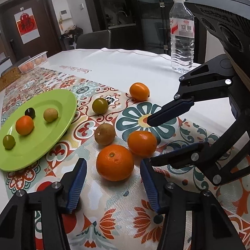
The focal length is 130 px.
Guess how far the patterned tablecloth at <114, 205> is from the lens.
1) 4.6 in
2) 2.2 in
1
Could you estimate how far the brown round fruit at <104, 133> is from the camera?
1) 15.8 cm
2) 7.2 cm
1
